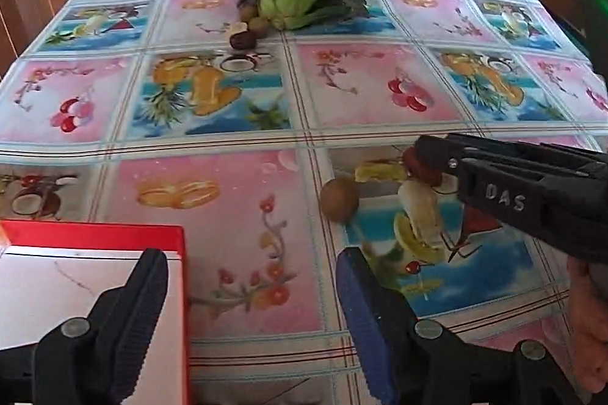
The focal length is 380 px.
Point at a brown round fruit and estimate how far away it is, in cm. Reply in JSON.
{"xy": [340, 198], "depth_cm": 19.6}
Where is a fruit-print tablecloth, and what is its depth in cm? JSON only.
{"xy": [254, 127], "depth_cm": 26.7}
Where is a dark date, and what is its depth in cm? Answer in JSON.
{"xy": [240, 39], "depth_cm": 33.5}
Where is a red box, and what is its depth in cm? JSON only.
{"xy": [22, 233], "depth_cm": 17.6}
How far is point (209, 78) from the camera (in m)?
0.312
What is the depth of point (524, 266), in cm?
17.6
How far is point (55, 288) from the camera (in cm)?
17.4
